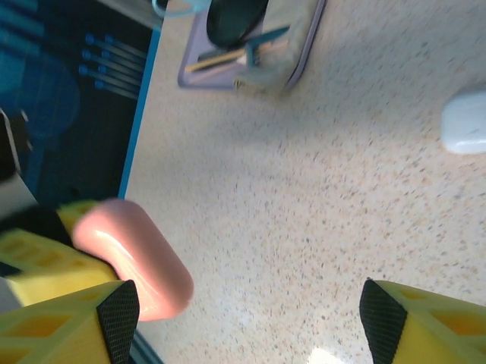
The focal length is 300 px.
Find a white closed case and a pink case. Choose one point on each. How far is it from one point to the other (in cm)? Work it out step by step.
White closed case: at (464, 121), depth ~ 20.5 cm
Pink case: at (133, 258), depth ~ 11.9 cm
Difference in the image plane ~ 21.2 cm
Depth difference = 20.5 - 11.9 = 8.6 cm
Straight-line distance = sqrt(difference in the image plane**2 + depth difference**2) = sqrt(21.2**2 + 8.6**2) = 22.9 cm
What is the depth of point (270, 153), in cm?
36.9
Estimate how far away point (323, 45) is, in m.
0.335
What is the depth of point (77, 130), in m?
0.689
